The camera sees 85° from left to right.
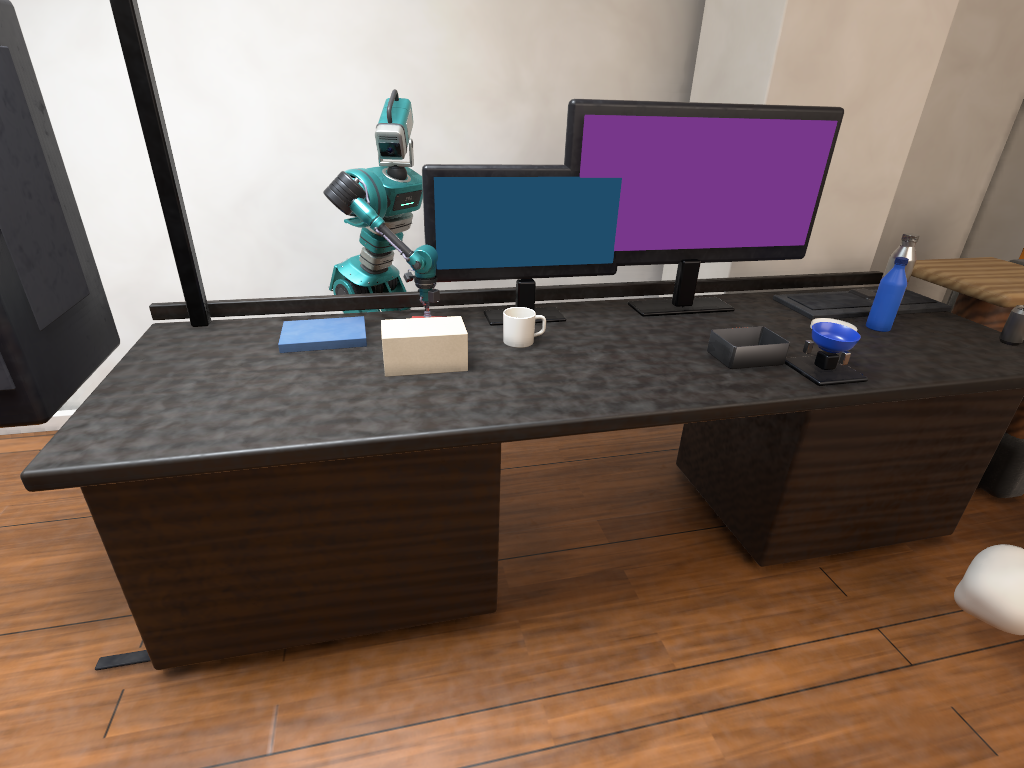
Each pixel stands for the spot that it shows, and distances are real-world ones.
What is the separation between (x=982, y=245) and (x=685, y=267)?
2.656 meters

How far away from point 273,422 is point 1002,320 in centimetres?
245.5

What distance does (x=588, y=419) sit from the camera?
132.4 cm

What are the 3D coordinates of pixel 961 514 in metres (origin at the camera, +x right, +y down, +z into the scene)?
(1.647, 0.478, 2.059)

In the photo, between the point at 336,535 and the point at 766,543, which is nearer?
the point at 336,535

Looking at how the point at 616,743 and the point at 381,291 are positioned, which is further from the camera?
the point at 381,291

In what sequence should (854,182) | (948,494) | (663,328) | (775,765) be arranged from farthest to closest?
(854,182), (948,494), (663,328), (775,765)

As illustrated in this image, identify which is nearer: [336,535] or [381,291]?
[336,535]

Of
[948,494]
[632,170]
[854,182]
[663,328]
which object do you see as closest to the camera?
[632,170]

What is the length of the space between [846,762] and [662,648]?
50.0 centimetres

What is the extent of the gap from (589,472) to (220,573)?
4.882 ft

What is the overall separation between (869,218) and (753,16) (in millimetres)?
985

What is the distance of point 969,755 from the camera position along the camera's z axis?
1431 millimetres

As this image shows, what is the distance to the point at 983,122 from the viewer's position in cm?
308.1

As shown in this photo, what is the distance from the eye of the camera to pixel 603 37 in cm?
245.9

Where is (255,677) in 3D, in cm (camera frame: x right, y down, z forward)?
(-71.3, 81.6, 156.1)

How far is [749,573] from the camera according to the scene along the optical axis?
1.957 meters

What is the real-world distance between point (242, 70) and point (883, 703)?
3050 mm

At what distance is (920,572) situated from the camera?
6.512 ft

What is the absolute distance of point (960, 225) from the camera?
132.50 inches

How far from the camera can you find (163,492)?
4.232ft

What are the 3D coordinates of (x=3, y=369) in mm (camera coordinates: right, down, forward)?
(-1077, -31, 1190)

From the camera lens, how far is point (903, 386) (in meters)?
1.520
